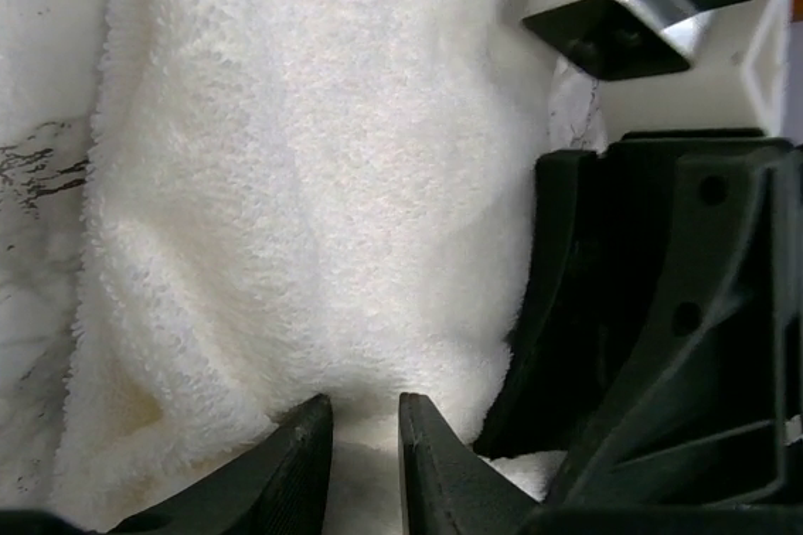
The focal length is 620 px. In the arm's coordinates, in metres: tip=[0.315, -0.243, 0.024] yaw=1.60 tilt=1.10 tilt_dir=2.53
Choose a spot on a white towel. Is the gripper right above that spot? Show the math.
White towel: at (322, 121)
Where the gripper would land: (357, 405)
Gap right in the image ≈ -0.007 m
Gap up in the image ≈ 0.067 m
Image right, in the arm's axes = (cos(yaw), sin(yaw)) = (cos(1.60), sin(1.60)) = (-0.029, 1.000)
Image up, in the arm's axes = (-sin(yaw), cos(yaw)) = (-1.000, -0.029)
Move = gap right · image right + gap up · image up = -0.007 · (-0.029, 1.000) + 0.067 · (-1.000, -0.029) = (-0.067, -0.009) m
Target = tip + move = (0.315, -0.243) + (-0.067, -0.009) = (0.248, -0.252) m
Distance to move = √((-0.067)² + (-0.009)²) = 0.068 m
Lined up (within 0.02 m)? 0.068 ≥ 0.02, so no
